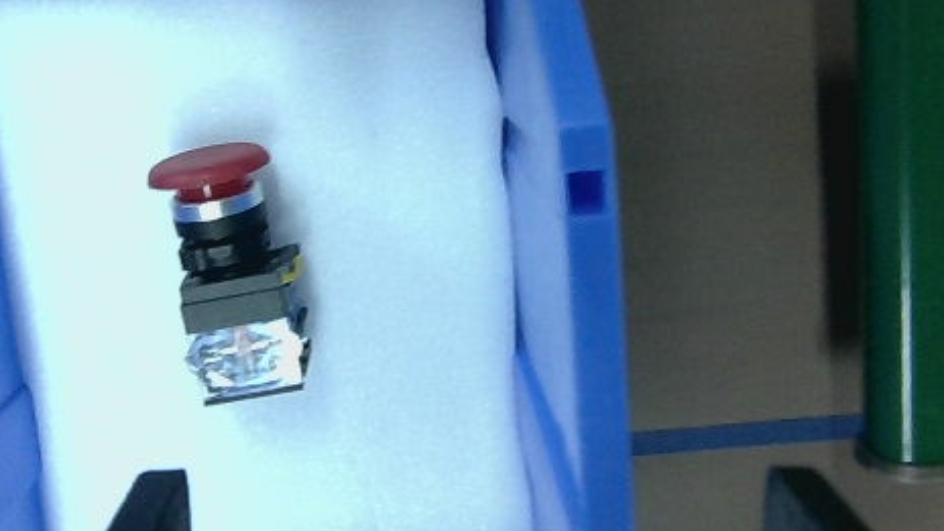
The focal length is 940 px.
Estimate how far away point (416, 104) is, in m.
0.309
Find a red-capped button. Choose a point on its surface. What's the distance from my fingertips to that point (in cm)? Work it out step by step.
Where the fingertips would meet: at (485, 488), depth: about 16.0 cm
Red-capped button: at (214, 171), depth: about 28.0 cm
Forward = object depth - fingertip depth = 28.0 - 16.0 = 12.0 cm
Right of the fingertips: about -7.1 cm
Down from the fingertips: about -5.1 cm
Straight-line distance = sqrt(forward^2 + right^2 + down^2) = sqrt(12.0^2 + (-7.1)^2 + (-5.1)^2) = 14.8 cm
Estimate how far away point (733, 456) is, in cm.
36.2
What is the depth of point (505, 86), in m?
0.297
